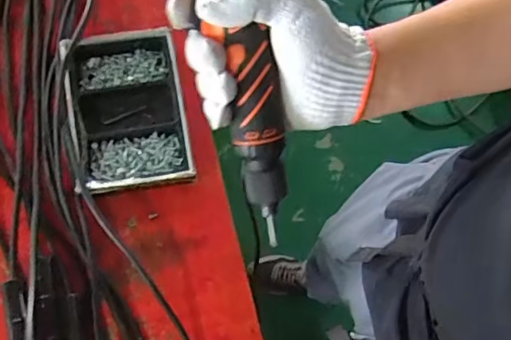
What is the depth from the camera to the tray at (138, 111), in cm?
69.2
